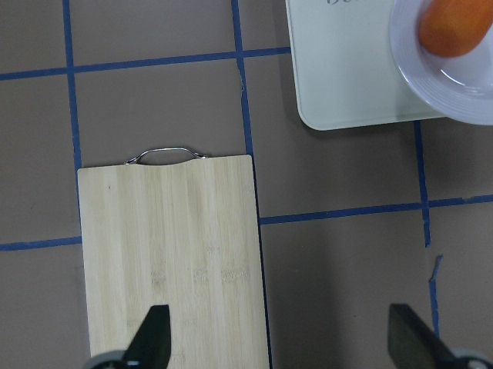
Query: Along the approach vector, what's the offset from the TCP to the plate at (454, 84)?
Result: It's 12.4 in.
Query: Quick one: lateral offset from the jaws to the plate at (454, 84)?
Result: 9.8 in to the right, roughly.
Query: State the up/down offset of the plate at (454, 84) from the gripper's pointing line in the end effector's frame.
Result: You need 6.0 in up.
